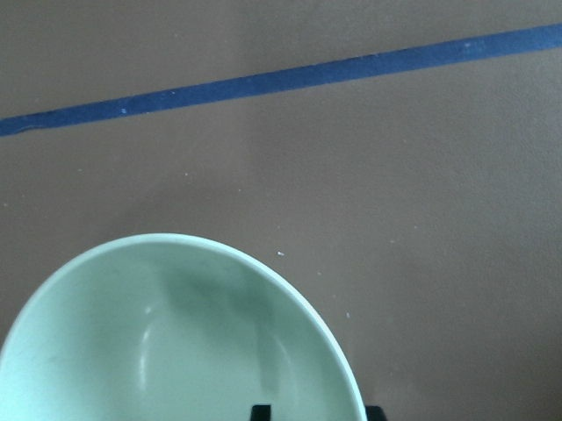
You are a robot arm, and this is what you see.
Prompt: Depth to pixel (388, 140), please. I need it in inches.
Response: 7.0 inches

Prompt: the depth at pixel (341, 99)? I need it in inches.
Response: 7.2 inches

Prompt: Of pixel (545, 309) and pixel (212, 188), which has the smaller depth?
Response: Pixel (545, 309)

